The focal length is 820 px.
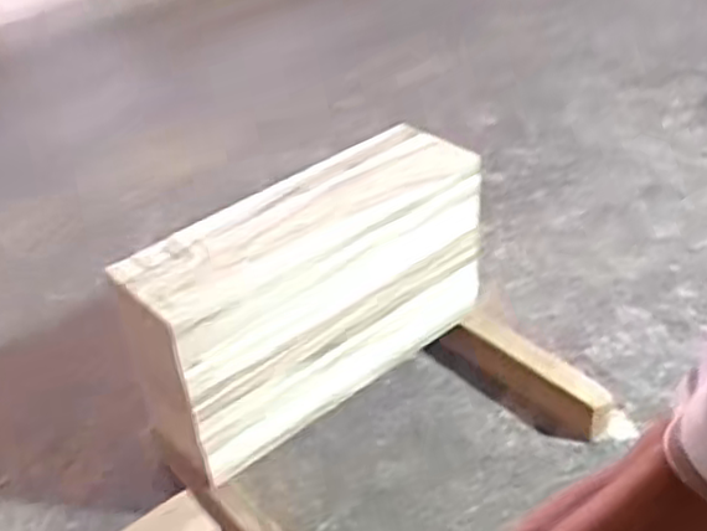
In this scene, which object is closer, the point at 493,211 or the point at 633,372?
the point at 633,372

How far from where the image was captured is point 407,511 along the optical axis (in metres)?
1.475

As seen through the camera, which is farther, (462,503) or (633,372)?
(633,372)

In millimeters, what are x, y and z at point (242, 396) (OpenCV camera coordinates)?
(-183, 215, 1353)

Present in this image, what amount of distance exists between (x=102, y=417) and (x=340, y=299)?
599mm

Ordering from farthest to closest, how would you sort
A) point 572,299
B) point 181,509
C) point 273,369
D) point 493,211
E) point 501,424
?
1. point 493,211
2. point 572,299
3. point 501,424
4. point 273,369
5. point 181,509

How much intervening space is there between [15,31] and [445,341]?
1543mm

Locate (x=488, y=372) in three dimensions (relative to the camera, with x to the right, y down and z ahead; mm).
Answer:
(269, 215, 1646)

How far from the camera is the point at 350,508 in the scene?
1464 mm

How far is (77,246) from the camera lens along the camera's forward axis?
1994 mm

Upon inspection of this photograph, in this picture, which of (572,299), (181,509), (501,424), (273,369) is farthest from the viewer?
(572,299)

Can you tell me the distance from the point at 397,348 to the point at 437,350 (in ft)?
0.365

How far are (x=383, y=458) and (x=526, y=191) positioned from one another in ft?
2.776

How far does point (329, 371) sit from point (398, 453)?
22.1cm

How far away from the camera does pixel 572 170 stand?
2.141 m

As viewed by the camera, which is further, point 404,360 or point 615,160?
point 615,160

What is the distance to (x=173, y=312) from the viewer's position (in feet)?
3.958

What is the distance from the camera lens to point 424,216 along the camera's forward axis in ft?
4.727

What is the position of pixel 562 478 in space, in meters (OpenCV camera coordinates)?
(0.379, 0.385, 1.485)

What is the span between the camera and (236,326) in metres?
1.269

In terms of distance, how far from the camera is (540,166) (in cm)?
213.9

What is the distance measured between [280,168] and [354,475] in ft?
3.052

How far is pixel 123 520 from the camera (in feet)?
4.725
